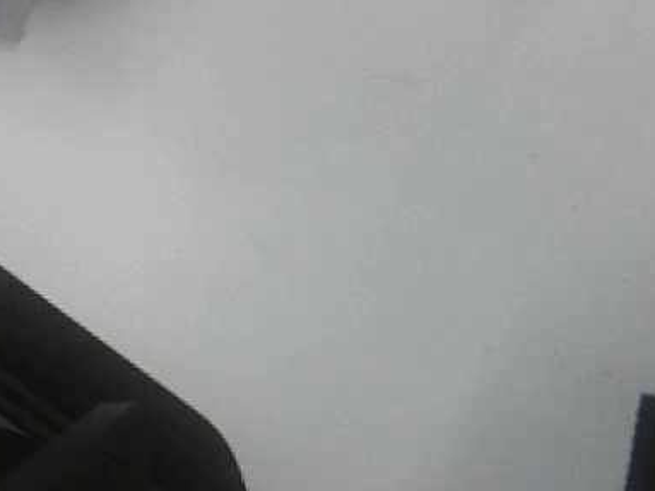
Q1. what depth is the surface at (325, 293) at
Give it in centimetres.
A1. 36.7 cm

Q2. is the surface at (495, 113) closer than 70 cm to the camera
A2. yes

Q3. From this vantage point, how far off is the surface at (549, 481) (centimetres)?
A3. 35.2 cm

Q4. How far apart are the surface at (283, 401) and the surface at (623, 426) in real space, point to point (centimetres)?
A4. 14.4 cm

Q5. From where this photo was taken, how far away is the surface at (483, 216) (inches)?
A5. 14.5 in

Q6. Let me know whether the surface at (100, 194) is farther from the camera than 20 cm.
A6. yes

